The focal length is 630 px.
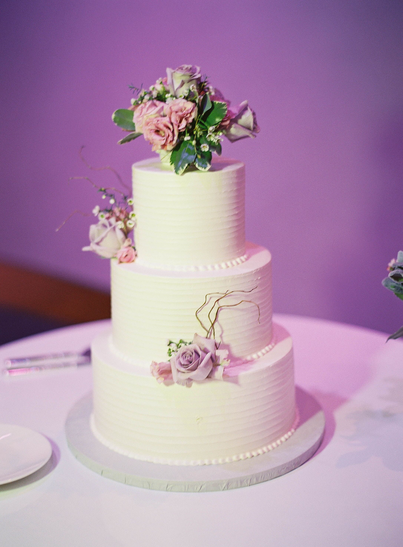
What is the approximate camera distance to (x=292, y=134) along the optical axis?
13.3ft

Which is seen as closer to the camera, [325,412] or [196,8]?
[325,412]

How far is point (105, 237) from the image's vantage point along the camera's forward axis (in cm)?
223

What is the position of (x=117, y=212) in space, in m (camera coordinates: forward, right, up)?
(2.24, -0.30, 0.22)

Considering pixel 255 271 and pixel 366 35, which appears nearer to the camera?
pixel 255 271

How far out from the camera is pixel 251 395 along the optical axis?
6.84 feet

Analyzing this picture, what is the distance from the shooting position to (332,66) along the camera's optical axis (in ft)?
12.8

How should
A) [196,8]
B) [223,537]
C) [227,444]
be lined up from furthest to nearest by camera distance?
[196,8] > [227,444] > [223,537]

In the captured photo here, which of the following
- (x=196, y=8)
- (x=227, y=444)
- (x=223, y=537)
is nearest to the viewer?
(x=223, y=537)

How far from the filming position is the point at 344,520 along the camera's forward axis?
1777 mm

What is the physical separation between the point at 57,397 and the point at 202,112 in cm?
134

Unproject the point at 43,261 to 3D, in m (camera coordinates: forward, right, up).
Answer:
(4.30, -1.08, 0.08)

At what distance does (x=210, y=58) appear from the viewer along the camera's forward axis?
154 inches

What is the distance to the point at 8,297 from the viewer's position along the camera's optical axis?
4.31 metres

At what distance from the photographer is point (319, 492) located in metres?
1.92

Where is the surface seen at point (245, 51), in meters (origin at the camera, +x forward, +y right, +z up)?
(3.89, 0.27, 1.38)

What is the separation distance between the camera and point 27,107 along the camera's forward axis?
13.2ft

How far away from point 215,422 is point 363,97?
2.66 m

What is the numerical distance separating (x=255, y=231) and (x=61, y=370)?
1.87 m

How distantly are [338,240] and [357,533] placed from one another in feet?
8.86

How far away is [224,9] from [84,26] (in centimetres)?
87

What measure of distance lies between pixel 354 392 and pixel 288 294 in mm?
1846

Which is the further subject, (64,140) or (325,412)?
(64,140)
